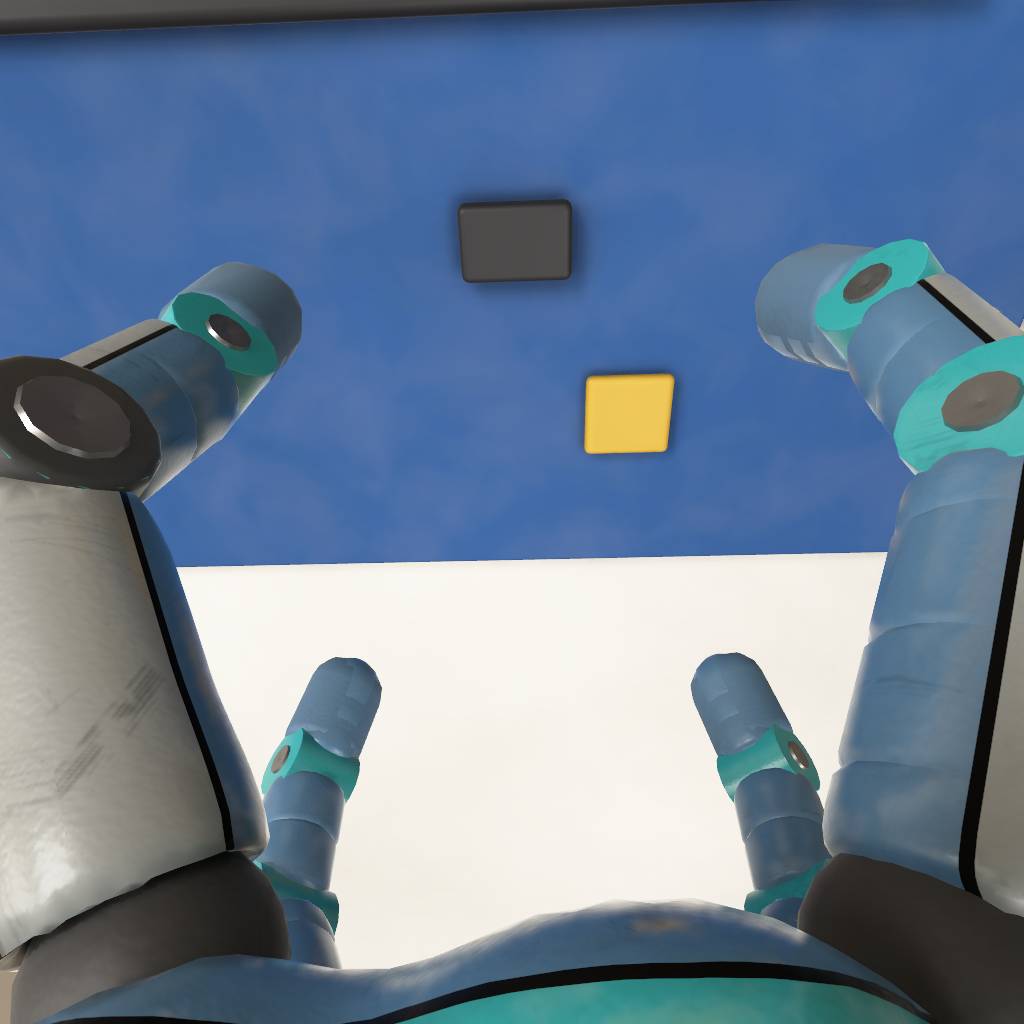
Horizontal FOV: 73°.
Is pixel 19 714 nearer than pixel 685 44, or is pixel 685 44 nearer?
pixel 19 714

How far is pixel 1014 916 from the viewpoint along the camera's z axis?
40 millimetres

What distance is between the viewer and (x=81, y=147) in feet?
0.874

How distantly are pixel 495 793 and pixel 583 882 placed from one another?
0.483 feet

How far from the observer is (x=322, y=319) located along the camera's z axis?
30.4cm

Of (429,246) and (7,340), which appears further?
(7,340)

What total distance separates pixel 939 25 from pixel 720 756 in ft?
0.866

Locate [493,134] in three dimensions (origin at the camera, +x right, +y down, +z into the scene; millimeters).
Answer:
(-7, -142, 262)

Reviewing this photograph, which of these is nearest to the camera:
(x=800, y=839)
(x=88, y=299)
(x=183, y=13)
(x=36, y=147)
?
(x=800, y=839)

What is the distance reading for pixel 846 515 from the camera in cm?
36.1

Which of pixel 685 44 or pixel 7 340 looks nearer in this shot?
pixel 685 44

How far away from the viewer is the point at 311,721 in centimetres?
13.6

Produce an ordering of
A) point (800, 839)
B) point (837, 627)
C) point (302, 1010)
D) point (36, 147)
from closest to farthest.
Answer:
point (302, 1010)
point (800, 839)
point (36, 147)
point (837, 627)

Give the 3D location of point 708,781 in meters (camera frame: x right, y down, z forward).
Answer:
(0.143, 0.196, 0.506)

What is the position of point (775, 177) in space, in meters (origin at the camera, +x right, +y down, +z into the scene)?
(0.102, -0.130, 0.270)

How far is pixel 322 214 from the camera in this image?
0.279m

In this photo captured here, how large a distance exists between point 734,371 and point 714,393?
0.043ft

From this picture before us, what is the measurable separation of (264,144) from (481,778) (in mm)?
419

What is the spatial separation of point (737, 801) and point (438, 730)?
373mm

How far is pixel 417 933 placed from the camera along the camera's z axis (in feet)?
2.121

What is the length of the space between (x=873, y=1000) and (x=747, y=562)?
37.7 centimetres

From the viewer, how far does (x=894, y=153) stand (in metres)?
0.265

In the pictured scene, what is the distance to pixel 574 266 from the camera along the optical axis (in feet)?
0.952
